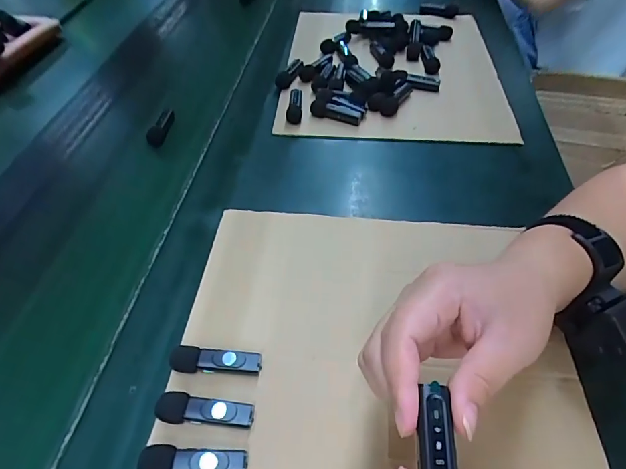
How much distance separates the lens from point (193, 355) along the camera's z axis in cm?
29.5

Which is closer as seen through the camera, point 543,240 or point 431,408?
point 431,408

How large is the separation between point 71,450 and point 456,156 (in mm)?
446

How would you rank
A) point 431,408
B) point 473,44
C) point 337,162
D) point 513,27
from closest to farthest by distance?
1. point 431,408
2. point 337,162
3. point 473,44
4. point 513,27

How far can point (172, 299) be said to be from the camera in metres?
0.338

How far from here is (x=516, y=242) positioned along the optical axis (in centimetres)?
28.4

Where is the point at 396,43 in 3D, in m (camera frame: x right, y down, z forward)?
(0.126, -0.289, 0.609)

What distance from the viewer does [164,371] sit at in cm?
29.7

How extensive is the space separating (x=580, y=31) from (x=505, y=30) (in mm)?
174

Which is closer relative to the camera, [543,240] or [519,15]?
[543,240]

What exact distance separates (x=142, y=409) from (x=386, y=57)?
1.748 feet

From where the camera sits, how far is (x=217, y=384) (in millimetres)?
292

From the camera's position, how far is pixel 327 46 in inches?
23.55

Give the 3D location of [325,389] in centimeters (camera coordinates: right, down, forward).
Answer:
(0.9, 11.0, 28.7)

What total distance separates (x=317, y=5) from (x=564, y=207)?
2.607 feet

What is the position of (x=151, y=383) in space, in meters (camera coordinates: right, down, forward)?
(-0.117, 0.108, 0.292)

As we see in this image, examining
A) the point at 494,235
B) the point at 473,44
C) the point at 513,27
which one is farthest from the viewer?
the point at 513,27

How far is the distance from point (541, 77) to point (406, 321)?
0.687 m

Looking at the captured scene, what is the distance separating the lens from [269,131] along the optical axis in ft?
1.601

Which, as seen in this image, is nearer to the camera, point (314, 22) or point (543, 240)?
point (543, 240)

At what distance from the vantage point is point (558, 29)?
71.3 centimetres

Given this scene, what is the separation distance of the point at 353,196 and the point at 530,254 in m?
0.198

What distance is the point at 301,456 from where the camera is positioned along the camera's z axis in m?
0.261
